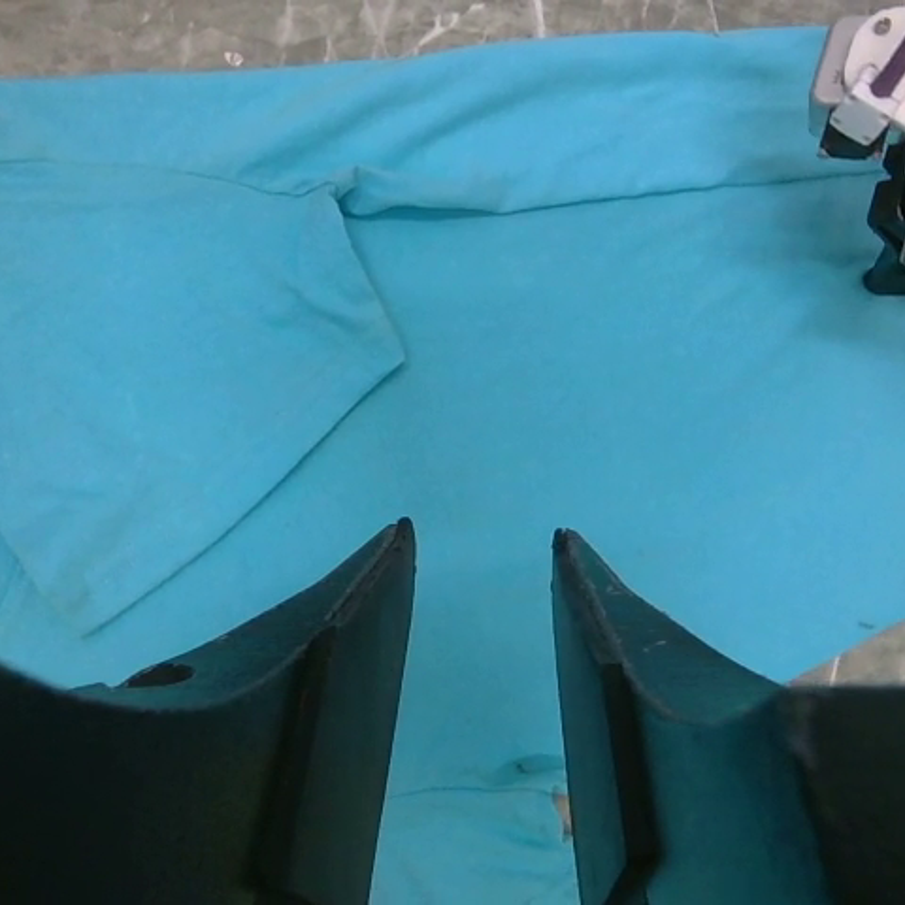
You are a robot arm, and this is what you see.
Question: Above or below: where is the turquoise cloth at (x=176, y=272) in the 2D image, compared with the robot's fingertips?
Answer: above

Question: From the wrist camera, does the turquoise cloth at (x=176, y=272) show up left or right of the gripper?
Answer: left

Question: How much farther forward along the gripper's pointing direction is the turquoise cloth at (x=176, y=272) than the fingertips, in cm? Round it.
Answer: 16 centimeters

